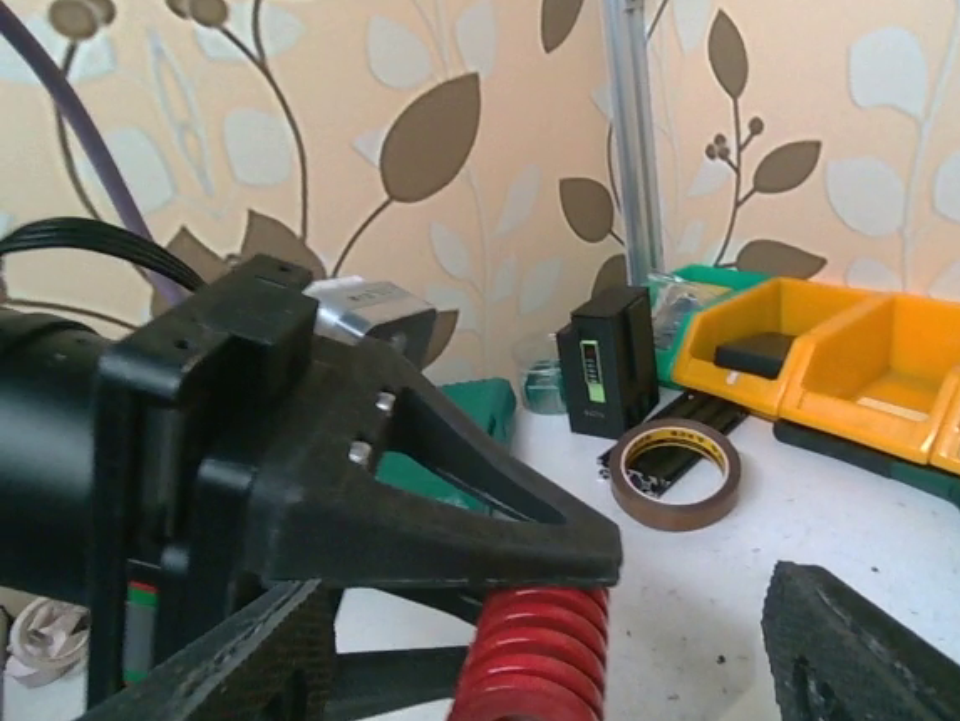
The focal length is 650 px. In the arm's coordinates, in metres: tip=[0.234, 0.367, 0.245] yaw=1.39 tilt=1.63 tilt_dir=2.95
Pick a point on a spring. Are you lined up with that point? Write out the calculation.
Spring: pixel (526, 713)
Where the gripper would land if it went straight down: below the image
Offset right in the image: about -0.008 m
Offset up in the image: about 0.016 m
Image right, in the arm's axes = (cos(yaw), sin(yaw)) = (cos(1.39), sin(1.39)) = (0.180, 0.984)
Image up, in the arm's axes = (-sin(yaw), cos(yaw)) = (-0.984, 0.180)
Move = offset right * image right + offset up * image up = -0.008 * (0.180, 0.984) + 0.016 * (-0.984, 0.180) = (-0.017, -0.005) m
New position = tip + move = (0.234, 0.367) + (-0.017, -0.005) = (0.217, 0.362) m
Distance to move = sqrt((-0.017)^2 + (-0.005)^2) = 0.018 m
Lined up (within 0.02 m)? 0.018 < 0.02, so yes
